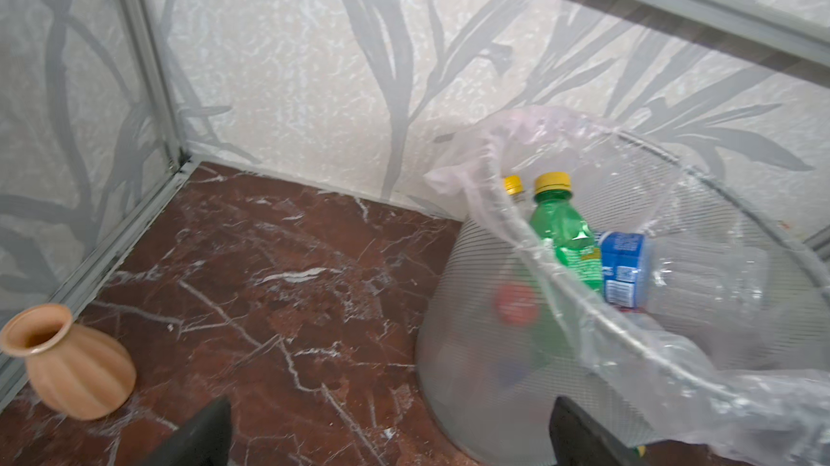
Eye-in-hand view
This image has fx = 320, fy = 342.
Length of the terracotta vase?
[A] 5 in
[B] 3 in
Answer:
A
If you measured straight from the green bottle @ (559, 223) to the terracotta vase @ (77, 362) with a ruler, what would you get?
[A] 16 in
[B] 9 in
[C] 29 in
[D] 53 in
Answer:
A
